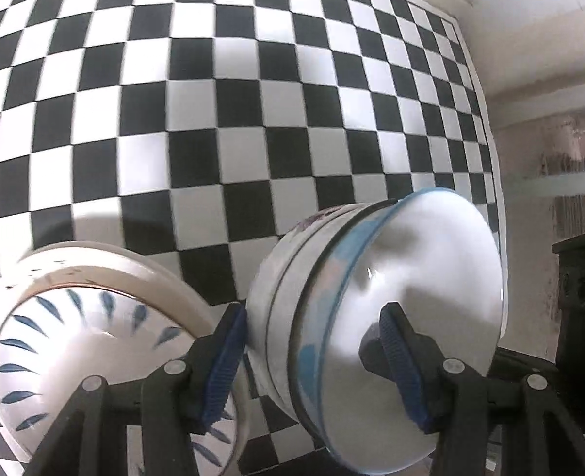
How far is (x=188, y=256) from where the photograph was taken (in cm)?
21.0

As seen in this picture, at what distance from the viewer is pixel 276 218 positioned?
0.237 metres

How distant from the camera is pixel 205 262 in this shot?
215mm

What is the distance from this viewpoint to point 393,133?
0.289 m

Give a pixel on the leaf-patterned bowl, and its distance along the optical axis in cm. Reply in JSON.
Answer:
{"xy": [107, 361], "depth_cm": 16.9}

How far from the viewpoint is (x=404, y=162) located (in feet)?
0.970

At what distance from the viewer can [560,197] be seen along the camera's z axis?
1.209ft

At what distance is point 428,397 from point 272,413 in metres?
0.206

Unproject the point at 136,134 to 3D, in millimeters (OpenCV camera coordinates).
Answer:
(-117, -75, 191)

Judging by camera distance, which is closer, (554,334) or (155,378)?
(155,378)

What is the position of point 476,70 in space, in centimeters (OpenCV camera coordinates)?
(32.4, -29.9, 40.0)

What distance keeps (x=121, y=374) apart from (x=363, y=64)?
1.173 ft

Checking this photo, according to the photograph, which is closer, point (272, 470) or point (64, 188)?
point (64, 188)

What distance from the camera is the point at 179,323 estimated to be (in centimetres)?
17.5

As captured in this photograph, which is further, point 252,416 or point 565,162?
point 565,162

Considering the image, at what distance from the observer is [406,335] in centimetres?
8.9

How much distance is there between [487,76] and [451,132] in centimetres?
20.8

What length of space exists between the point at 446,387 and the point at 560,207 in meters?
0.536
